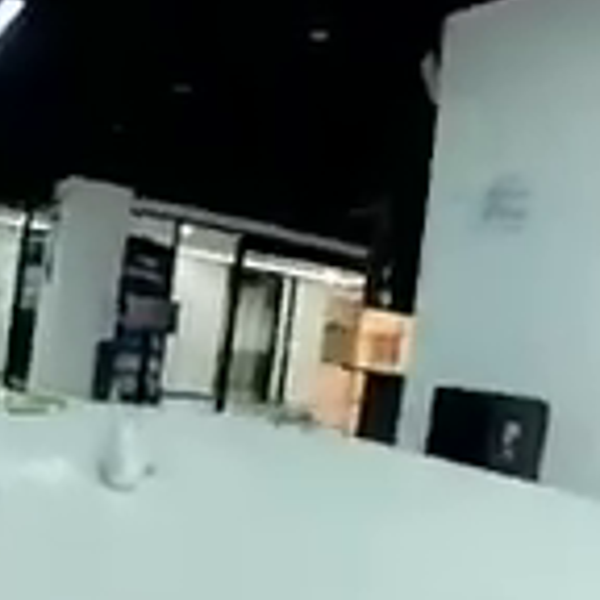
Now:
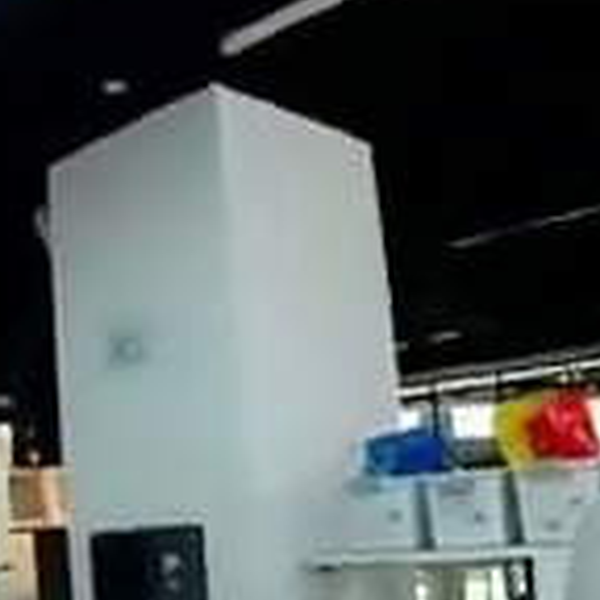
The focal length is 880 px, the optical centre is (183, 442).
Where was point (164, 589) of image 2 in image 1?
[499, 456]
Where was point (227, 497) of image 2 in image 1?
[578, 382]
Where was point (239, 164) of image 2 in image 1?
out of view
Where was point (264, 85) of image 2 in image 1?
out of view
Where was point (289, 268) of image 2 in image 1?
out of view
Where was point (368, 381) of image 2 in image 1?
out of view
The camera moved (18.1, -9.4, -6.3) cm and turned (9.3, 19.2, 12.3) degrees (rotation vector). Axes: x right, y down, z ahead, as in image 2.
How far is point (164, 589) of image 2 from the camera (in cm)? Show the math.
Match in image 1: (499, 456)
Lens distortion: too large to triangulate
Depth by eye ~ 288.1 cm
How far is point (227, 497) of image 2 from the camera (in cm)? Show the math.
Match in image 1: (578, 382)
Lens distortion: too large to triangulate
Depth by eye ~ 306.1 cm
